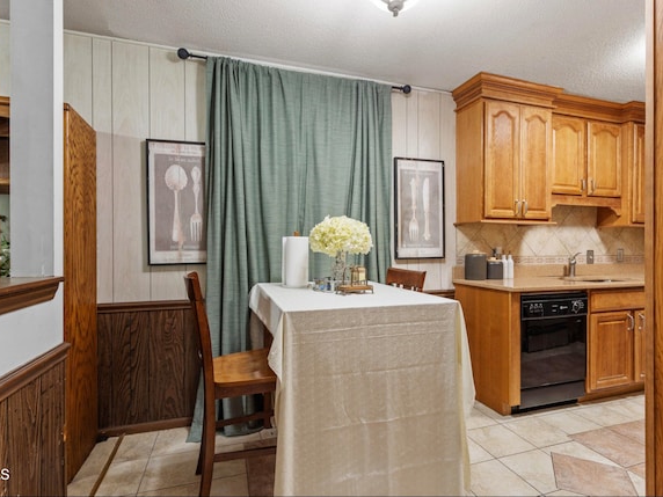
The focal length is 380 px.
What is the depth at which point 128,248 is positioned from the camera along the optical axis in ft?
8.27

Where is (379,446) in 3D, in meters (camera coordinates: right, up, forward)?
(0.21, -0.84, 1.61)

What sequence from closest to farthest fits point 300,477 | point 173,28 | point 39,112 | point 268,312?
1. point 39,112
2. point 300,477
3. point 268,312
4. point 173,28

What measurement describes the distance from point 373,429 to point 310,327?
1.72 ft

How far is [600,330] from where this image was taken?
283 cm

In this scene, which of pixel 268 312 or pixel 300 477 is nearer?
pixel 300 477

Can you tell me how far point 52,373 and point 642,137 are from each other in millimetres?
4525

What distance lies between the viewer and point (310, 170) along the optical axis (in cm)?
273

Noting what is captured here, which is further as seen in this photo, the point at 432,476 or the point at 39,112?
the point at 432,476

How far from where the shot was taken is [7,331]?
37.0 inches

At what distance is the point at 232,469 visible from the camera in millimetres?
2055

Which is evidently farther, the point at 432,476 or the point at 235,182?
the point at 235,182

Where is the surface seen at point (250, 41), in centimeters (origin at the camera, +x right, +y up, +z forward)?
(-52, 133, 246)

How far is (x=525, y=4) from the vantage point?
6.75 feet

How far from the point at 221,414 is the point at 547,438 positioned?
2.07 metres

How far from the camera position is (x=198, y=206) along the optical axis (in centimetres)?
260

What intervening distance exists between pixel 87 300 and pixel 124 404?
753 mm

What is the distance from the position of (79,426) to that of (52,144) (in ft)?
5.14

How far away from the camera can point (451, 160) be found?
3.21 meters

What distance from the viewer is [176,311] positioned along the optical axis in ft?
8.40

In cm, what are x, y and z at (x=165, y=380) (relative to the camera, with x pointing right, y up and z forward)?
(-109, -87, 254)

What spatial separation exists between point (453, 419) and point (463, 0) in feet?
7.00

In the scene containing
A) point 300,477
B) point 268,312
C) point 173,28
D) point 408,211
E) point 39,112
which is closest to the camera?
point 39,112
